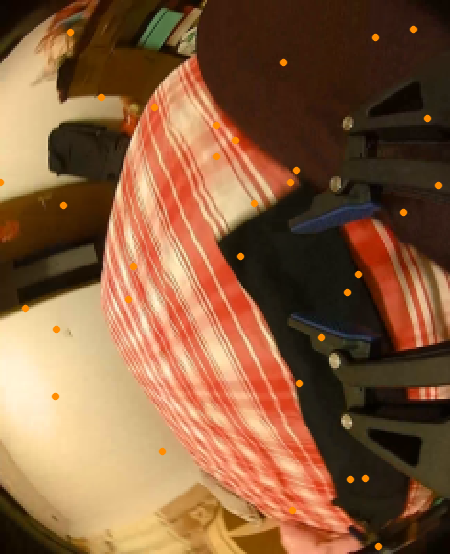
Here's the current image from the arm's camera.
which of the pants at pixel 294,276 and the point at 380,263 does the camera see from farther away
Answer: pants at pixel 294,276
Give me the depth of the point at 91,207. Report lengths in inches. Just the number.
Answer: 79.6
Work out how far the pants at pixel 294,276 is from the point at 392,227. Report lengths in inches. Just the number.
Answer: 4.1
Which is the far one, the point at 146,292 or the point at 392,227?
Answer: point at 146,292
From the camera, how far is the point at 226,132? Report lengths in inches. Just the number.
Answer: 8.1
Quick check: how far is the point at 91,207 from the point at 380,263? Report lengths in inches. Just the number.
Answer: 109.3
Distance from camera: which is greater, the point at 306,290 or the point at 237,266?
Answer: point at 237,266
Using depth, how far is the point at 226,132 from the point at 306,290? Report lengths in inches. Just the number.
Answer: 7.7
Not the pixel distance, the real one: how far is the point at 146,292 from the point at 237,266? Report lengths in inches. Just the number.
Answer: 13.3
